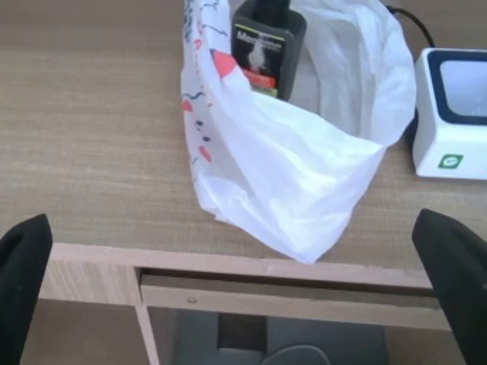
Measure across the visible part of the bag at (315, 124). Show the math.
Real span ≈ 18.0 cm
Edges: (184, 124), (407, 124)
Span in pixels = 407 - 184 = 223 px
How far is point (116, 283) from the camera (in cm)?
45.8
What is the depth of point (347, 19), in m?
0.440
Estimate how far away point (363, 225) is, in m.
0.388
